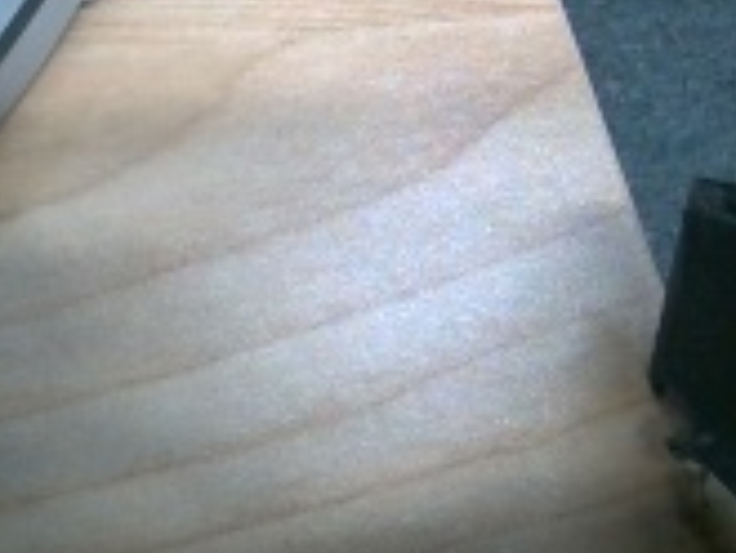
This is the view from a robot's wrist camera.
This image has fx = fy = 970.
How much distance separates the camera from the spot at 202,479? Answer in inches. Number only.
3.8

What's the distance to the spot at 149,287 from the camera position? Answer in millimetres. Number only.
104

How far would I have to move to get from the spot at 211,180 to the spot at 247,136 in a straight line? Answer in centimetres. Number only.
0.7

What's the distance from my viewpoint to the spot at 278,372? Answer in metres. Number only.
0.103

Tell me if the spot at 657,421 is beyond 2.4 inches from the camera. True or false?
true

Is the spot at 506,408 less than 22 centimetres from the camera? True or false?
true

